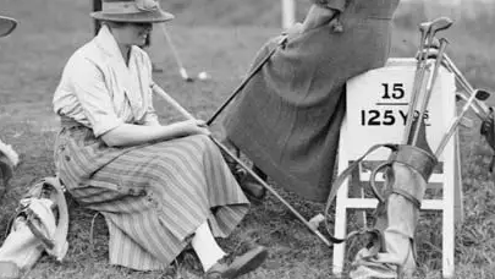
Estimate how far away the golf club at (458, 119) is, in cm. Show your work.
Opposite edges: (488, 91), (434, 155)
True size ≈ 40.2 cm
Size in pixels = √((488 − 434)² + (155 − 91)²) = 84 px
Focal length ≈ 1100 px
Distance from the camera = focal length × true size ÷ size in pixels = 1100 × 40.2 ÷ 84 = 526.4 cm
